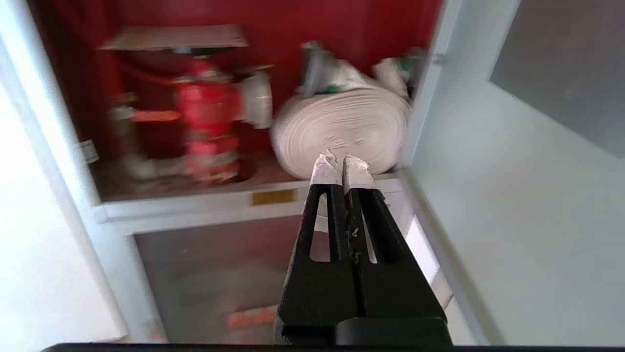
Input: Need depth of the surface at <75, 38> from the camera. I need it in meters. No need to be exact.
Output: 0.51 meters.
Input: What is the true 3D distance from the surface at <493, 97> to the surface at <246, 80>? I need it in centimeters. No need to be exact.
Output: 40 centimeters.
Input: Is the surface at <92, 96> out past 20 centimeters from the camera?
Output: Yes.
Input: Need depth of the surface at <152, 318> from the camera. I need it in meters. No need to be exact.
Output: 0.77 meters.
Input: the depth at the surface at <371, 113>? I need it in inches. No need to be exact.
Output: 25 inches.
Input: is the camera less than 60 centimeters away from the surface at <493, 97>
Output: Yes.
